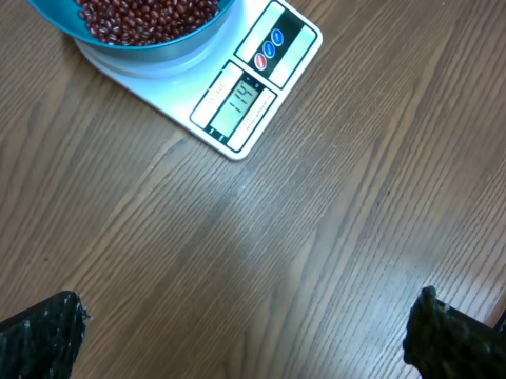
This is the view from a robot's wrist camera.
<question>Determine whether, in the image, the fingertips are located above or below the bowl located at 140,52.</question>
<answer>below</answer>
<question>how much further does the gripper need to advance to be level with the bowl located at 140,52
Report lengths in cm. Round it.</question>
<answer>18 centimeters</answer>
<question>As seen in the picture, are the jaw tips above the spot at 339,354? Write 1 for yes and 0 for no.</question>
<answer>1</answer>
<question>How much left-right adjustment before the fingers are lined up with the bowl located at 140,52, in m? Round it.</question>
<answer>left by 0.07 meters</answer>
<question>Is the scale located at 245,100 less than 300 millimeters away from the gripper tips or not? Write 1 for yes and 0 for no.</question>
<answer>1</answer>
